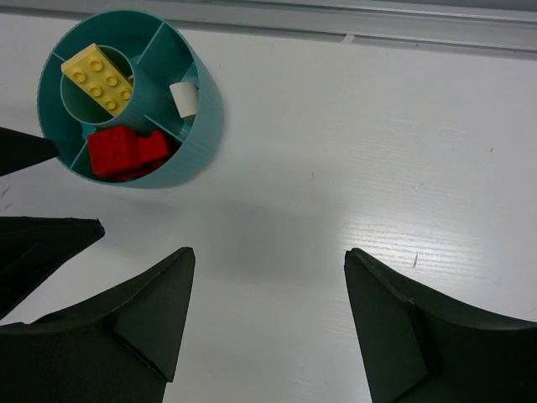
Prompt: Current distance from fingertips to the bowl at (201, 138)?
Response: 0.171 metres

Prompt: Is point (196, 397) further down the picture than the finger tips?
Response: yes

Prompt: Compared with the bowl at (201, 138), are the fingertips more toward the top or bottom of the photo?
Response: bottom

